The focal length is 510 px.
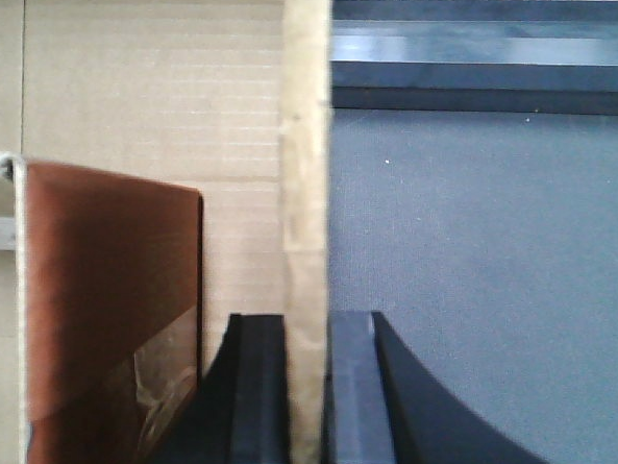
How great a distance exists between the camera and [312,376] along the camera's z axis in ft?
0.28

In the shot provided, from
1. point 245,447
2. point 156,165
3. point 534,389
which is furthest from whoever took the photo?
point 534,389

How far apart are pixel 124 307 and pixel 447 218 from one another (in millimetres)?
491

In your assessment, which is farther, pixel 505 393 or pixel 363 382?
pixel 505 393

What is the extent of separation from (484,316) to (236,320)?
1.521 ft

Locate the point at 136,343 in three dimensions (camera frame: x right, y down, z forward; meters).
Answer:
(-0.049, 0.031, 0.146)

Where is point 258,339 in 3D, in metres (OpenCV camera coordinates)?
(-0.010, 0.021, 0.100)

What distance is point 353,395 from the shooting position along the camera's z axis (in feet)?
0.28

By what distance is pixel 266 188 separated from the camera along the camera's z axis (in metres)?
0.27

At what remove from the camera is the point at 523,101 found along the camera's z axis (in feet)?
2.13

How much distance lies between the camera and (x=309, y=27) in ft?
0.27

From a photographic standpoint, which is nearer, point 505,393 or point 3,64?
point 3,64

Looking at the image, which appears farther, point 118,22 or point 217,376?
point 118,22

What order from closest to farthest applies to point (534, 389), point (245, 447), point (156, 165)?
point (245, 447)
point (156, 165)
point (534, 389)

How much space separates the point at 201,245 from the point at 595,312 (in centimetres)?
43.4

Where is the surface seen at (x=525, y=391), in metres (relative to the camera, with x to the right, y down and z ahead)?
(0.200, 0.147, 0.491)

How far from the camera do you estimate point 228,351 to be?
0.320 feet

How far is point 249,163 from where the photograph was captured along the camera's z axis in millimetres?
267

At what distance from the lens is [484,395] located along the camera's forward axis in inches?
19.41

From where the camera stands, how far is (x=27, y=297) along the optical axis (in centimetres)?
9.9

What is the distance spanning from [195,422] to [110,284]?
0.200 feet

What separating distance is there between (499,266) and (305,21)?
516 mm

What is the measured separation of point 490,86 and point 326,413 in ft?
2.03
